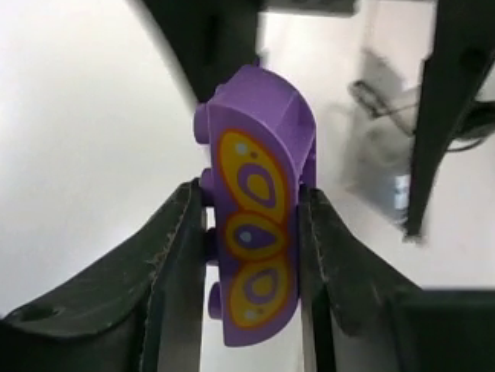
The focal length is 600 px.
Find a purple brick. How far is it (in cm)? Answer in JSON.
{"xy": [257, 141], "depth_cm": 12.7}
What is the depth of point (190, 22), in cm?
18.4
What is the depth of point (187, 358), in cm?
11.2
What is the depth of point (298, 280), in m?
0.134
